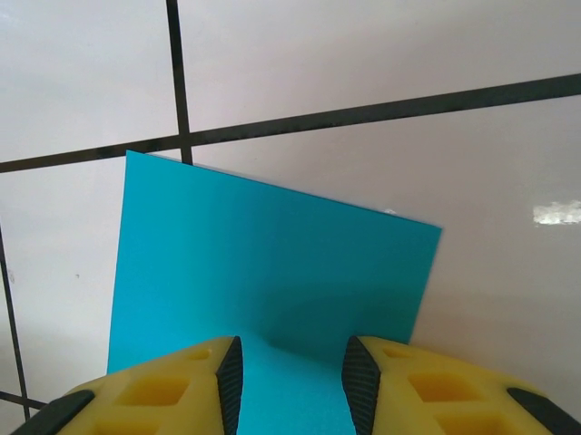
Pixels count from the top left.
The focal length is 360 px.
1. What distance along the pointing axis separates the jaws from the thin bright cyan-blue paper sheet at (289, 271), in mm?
Something like 12 mm.
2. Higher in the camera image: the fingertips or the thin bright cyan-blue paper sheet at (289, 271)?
The thin bright cyan-blue paper sheet at (289, 271) is higher in the camera image.
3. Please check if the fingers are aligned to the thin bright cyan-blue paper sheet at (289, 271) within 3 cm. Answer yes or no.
Yes.
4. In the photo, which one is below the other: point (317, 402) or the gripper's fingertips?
In the photo, point (317, 402) is below the gripper's fingertips.
